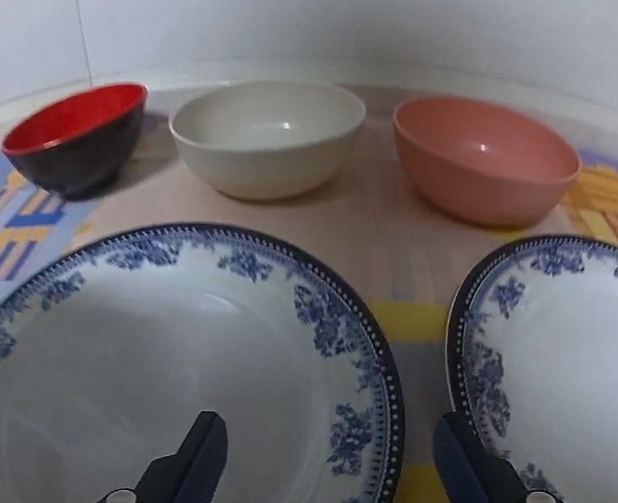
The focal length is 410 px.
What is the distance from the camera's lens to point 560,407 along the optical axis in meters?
0.149

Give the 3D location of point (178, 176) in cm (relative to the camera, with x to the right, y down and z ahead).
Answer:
(-9.7, -5.7, 29.5)

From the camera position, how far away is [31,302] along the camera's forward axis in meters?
0.186

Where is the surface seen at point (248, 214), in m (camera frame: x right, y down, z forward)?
(-0.037, -0.024, 0.256)

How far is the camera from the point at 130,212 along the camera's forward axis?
0.263 metres

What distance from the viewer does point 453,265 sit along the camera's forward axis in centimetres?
22.1

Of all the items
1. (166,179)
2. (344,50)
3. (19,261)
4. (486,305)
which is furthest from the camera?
(344,50)

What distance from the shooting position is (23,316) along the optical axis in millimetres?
180

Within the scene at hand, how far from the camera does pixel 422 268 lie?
21.9cm

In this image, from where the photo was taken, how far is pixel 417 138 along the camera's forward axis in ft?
0.906

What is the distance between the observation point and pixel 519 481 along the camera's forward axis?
0.230 ft

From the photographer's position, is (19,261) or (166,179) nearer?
(19,261)

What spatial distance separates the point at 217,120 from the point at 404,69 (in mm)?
168

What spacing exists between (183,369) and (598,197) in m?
0.339

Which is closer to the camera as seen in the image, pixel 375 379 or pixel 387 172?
pixel 375 379

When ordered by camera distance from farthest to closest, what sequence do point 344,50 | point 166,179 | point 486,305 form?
1. point 344,50
2. point 166,179
3. point 486,305

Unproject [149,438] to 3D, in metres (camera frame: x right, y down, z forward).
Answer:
(-0.065, 0.072, 0.144)

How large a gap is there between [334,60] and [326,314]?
0.252 metres

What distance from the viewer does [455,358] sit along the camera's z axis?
0.157 metres

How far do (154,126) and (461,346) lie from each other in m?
0.319

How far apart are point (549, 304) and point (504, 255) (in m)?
0.037

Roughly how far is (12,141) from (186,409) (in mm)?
254

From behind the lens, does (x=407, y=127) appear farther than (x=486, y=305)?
Yes
